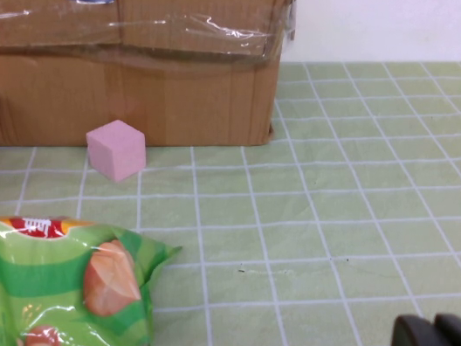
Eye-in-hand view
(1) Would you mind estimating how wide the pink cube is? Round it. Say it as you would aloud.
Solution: Five centimetres
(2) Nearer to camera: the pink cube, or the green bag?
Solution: The green bag
